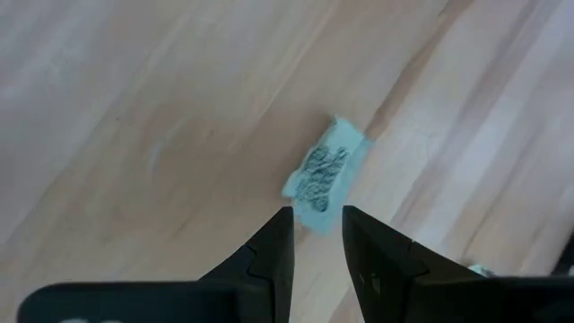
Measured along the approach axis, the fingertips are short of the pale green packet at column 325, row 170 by 2.4 cm.
